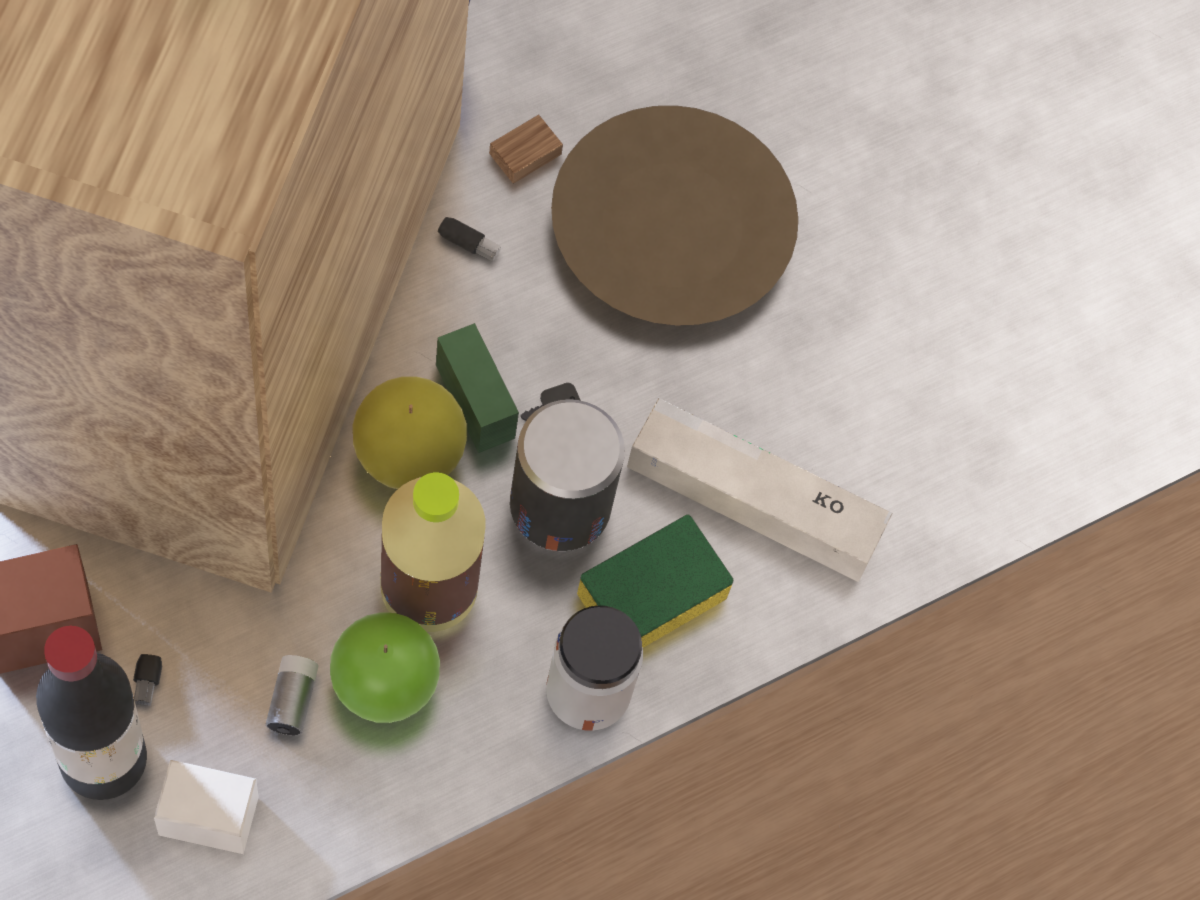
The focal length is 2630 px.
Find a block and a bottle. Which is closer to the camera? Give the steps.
Block: at (477, 387), depth ≈ 188.4 cm
Bottle: at (90, 717), depth ≈ 164.9 cm
Depths: 164.9 < 188.4
Closer: bottle
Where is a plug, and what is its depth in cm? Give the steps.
Pixel: (146, 677)
Opposite edges: (142, 704), (150, 655)
Apparent size = √((150 - 142)² + (704 - 655)²) = 50 px
Physical size ≈ 3.5 cm
Distance = focal length · physical size / apparent size = 2630 · 3.5 / 50 = 184.1 cm
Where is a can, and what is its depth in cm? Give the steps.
Pixel: (566, 474)
Opposite edges: (515, 463), (616, 487)
Apparent size = √((616 - 515)² + (487 - 463)²) = 104 px
Physical size ≈ 7.1 cm
Distance = focal length · physical size / apparent size = 2630 · 7.1 / 104 = 179.5 cm
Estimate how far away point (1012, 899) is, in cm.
247.0
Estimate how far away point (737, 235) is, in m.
2.000
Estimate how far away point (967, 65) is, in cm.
208.2
